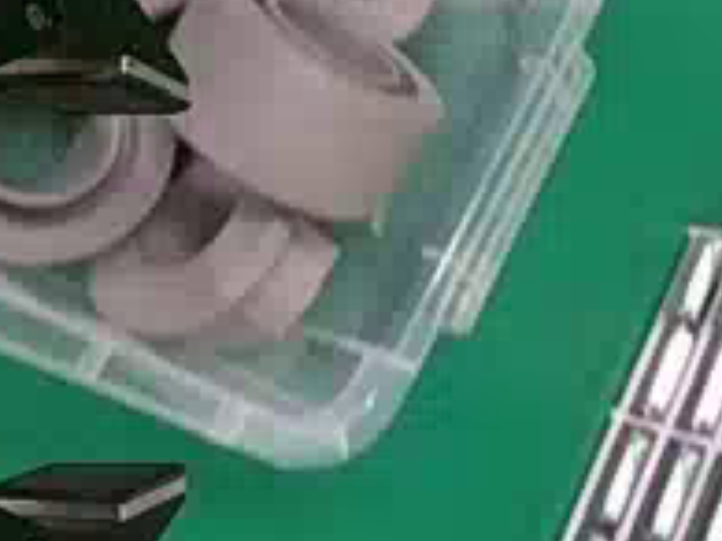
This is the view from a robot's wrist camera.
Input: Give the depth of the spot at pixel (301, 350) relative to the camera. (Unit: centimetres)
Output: It's roughly 34.0 cm from the lens.
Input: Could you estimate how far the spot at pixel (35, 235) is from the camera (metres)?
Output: Close to 0.310 m.
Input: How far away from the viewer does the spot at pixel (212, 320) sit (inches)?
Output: 12.6 in, roughly.
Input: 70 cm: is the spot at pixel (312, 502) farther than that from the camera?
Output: No
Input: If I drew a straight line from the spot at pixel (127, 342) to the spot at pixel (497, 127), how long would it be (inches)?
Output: About 6.5 in apart.
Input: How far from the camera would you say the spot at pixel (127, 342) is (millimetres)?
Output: Estimated at 250 mm.
